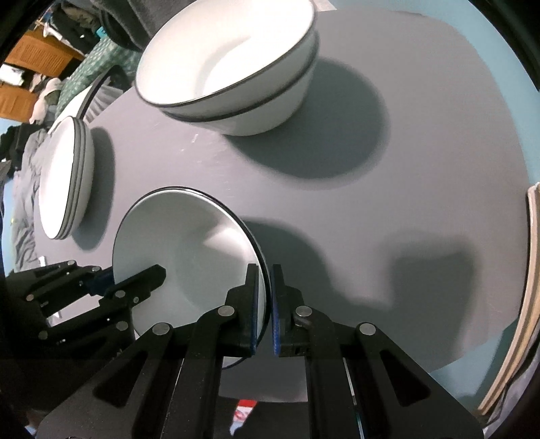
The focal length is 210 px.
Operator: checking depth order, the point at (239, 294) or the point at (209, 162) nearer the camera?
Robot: The point at (239, 294) is nearer the lens.
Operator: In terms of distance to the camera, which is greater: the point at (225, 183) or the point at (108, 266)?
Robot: The more distant is the point at (108, 266).
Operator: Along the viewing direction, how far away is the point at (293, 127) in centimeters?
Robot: That's 14.5 cm.
